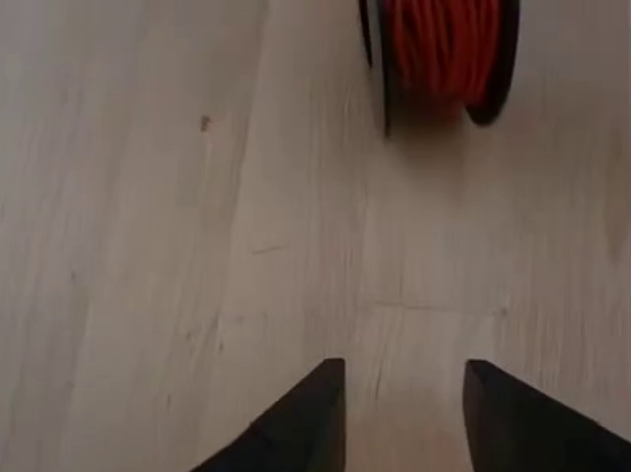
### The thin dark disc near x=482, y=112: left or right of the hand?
Right.

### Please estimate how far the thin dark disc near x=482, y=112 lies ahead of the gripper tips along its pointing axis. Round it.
3 in.

